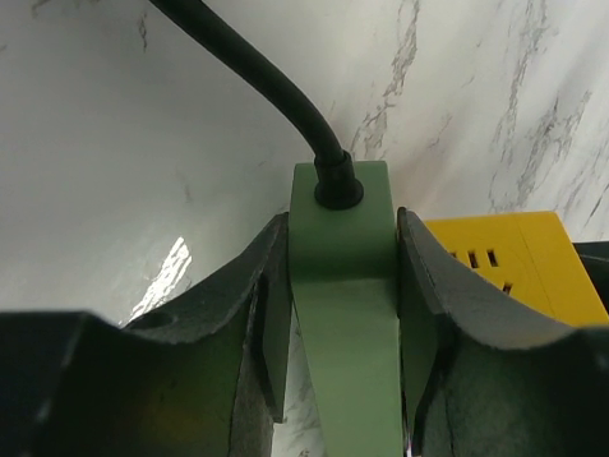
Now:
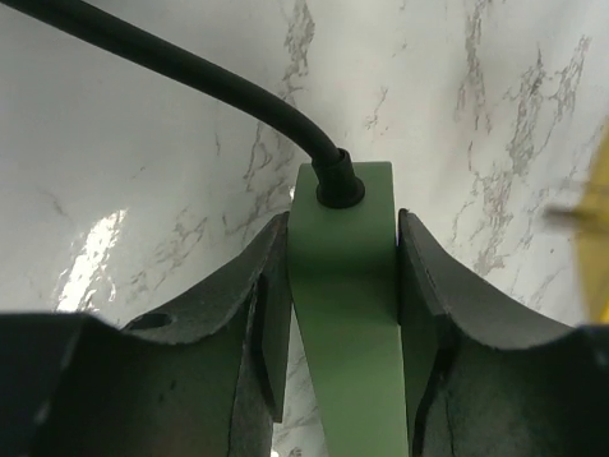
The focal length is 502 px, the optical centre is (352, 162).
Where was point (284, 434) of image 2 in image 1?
[299, 435]
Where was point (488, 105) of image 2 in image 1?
[514, 141]
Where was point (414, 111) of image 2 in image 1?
[464, 139]
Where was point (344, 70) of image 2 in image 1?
[426, 94]
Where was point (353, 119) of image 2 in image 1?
[422, 139]
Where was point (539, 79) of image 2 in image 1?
[551, 123]
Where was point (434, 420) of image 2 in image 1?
on the gripper
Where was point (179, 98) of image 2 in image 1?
hidden
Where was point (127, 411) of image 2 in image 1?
on the gripper
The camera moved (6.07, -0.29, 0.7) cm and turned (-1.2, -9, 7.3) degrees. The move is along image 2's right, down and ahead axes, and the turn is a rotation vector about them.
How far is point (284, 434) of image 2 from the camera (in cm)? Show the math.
In image 1: (299, 435)
Lens distortion: small
With the camera's turn undone = (299, 435) rotated by (1.2, 9, -7.3) degrees = (412, 421)
Shift in x = 412 - 284 = 128 px
Pixels from centre = 412 - 352 = 60 px
Depth = (focal length × move right - pixels from centre × move ahead) / shift = (502 × 6.07 - 60 × 0.7) / 128 = (3047.14 - 42) / 128 = 3005.14 / 128 = 23.5 cm
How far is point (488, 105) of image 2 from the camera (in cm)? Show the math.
In image 1: (514, 141)
Lens distortion: small
With the camera's turn undone = (514, 141) rotated by (1.2, 9, -7.3) degrees = (602, 102)
Shift in x = 602 - 488 = 114 px
Pixels from centre = 602 - 352 = 250 px
Depth = (focal length × move right - pixels from centre × move ahead) / shift = (502 × 6.07 - 250 × 0.7) / 114 = (3047.14 - 175) / 114 = 2872.14 / 114 = 25.2 cm
